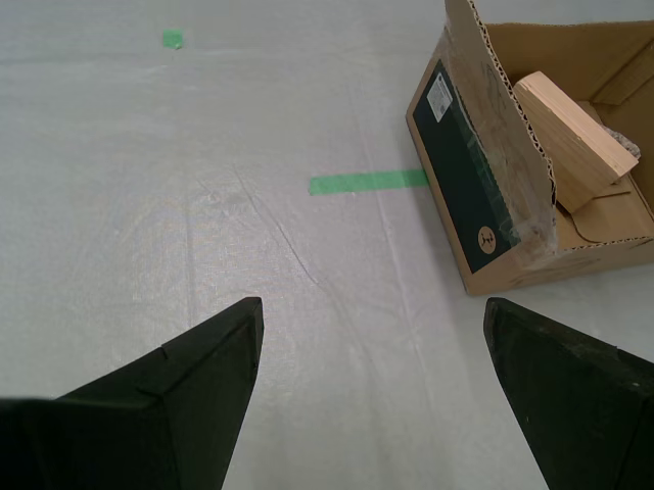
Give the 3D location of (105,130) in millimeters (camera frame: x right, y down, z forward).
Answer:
(-201, -104, 348)

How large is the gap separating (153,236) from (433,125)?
255 millimetres

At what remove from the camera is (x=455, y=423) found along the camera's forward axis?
1.004ft

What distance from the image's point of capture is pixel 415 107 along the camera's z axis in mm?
381

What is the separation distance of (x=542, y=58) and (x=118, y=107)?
1.293ft

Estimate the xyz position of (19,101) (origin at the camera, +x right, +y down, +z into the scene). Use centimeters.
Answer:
(-27.4, -12.8, 34.6)

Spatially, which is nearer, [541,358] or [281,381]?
[541,358]

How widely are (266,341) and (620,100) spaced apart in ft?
1.430

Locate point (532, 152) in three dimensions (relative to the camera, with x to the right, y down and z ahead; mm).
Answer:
(100, -48, 201)

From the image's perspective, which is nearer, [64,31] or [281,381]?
[281,381]

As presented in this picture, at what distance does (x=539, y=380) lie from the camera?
0.081 m

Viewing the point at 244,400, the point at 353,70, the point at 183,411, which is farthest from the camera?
the point at 353,70

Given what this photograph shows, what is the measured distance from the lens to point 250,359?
94mm

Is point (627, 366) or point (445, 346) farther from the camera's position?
point (445, 346)

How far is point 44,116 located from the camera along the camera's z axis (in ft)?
1.129

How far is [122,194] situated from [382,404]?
10.57 inches

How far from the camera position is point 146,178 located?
0.338 m

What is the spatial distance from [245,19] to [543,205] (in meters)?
0.364

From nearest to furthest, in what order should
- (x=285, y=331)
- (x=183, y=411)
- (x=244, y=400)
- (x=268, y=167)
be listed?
1. (x=183, y=411)
2. (x=244, y=400)
3. (x=285, y=331)
4. (x=268, y=167)

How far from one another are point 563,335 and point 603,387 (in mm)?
16

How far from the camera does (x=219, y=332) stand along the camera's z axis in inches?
3.18

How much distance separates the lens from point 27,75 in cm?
35.7

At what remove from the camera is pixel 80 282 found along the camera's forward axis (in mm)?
297
